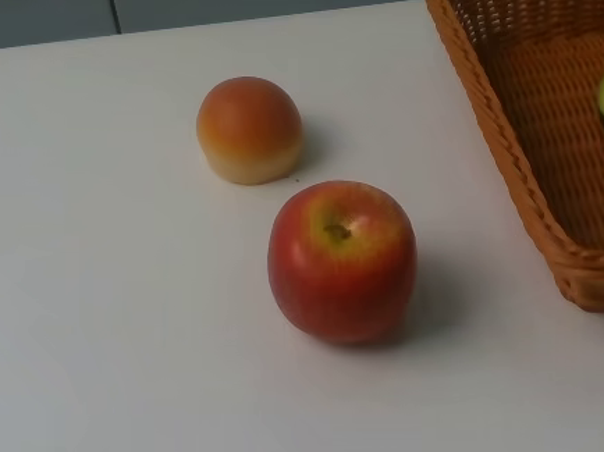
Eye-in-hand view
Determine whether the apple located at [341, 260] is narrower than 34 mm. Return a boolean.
False

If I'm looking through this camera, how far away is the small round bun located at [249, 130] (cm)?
52.4 cm

